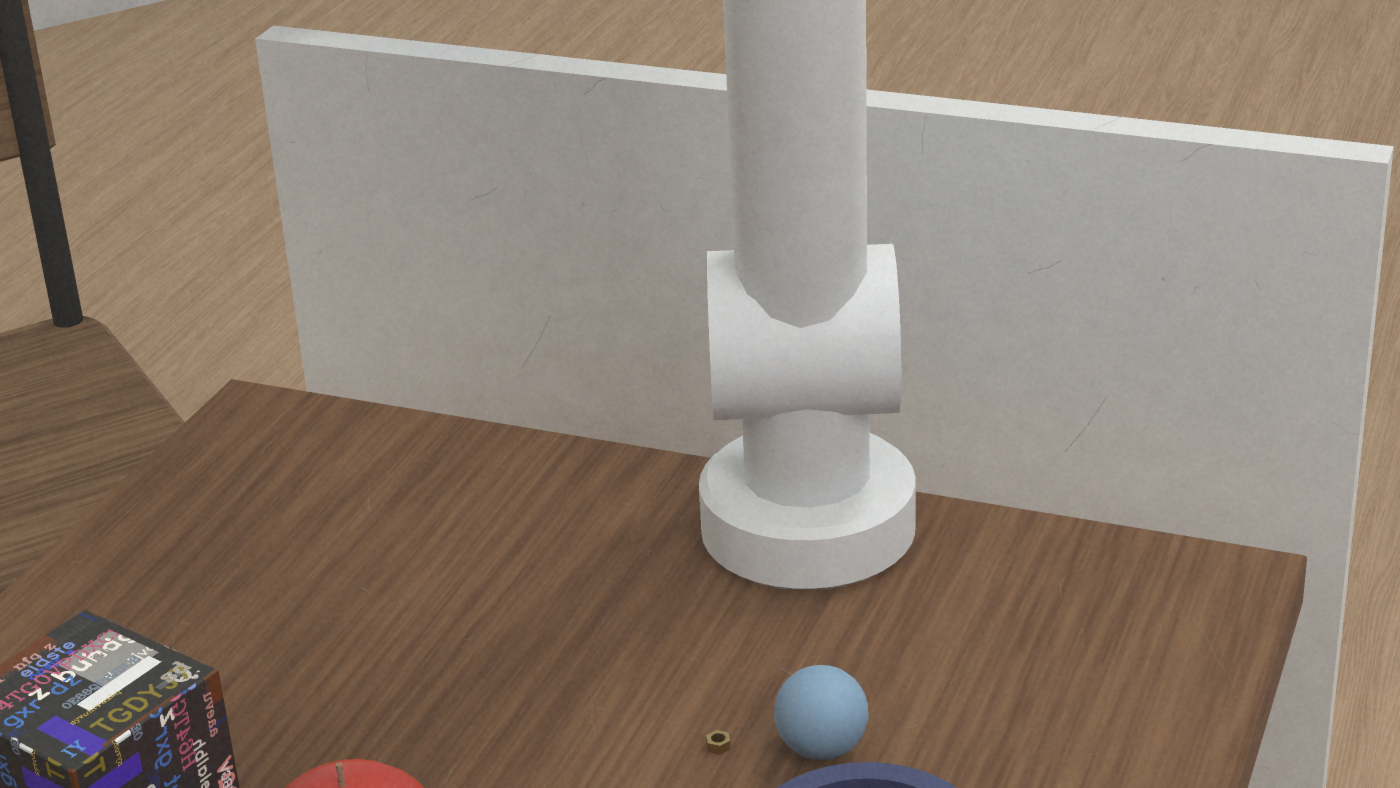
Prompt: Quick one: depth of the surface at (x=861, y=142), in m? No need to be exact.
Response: 1.1

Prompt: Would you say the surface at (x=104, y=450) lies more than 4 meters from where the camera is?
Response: no

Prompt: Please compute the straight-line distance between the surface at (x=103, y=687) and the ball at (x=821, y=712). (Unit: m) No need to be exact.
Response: 0.3

